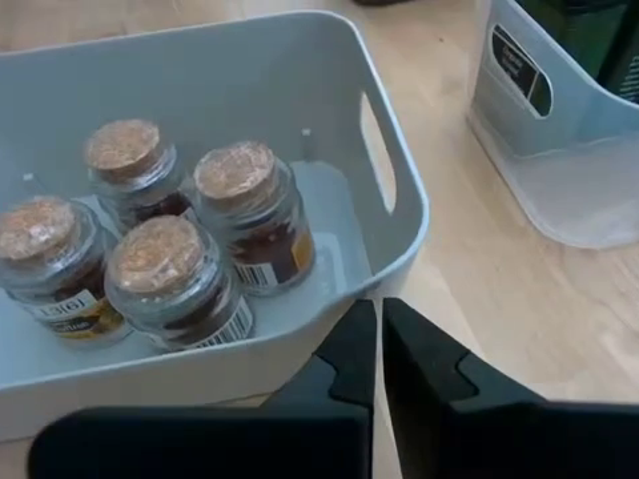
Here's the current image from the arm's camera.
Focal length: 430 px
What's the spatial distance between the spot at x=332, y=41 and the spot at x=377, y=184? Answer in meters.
Approximately 0.067 m.
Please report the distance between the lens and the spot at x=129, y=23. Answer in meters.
Approximately 0.368 m.
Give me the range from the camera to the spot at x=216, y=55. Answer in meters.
Approximately 0.193 m.
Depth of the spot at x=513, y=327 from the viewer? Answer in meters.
Approximately 0.175 m.
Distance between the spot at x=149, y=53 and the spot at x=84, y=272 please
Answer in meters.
Approximately 0.099 m.
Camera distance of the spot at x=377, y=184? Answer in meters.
Approximately 0.189 m.
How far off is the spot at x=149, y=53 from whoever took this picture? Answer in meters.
Approximately 0.190 m.
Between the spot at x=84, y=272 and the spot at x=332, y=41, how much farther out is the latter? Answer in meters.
Approximately 0.038 m.
